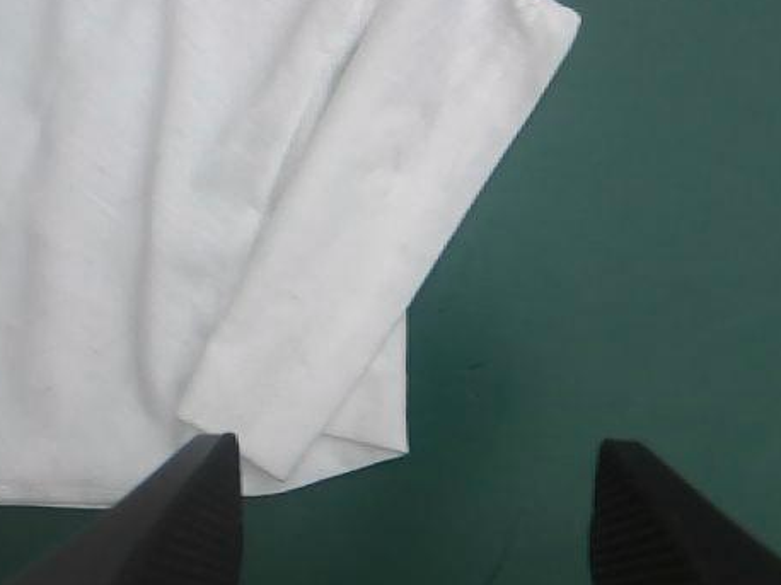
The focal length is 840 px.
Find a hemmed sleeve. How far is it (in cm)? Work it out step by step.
Location: (462, 46)
Edges: (303, 154), (453, 228)
Span in pixels = √((453 − 303)² + (228 − 154)²) = 167 px
True span ≈ 5.9 cm
Depth = focal length × true span / span in pixels = 840 × 5.9 / 167 = 29.7 cm
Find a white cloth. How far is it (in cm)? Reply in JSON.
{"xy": [181, 144], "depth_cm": 29.8}
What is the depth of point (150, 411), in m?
0.30
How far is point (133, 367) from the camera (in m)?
0.30
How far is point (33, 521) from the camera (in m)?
0.29
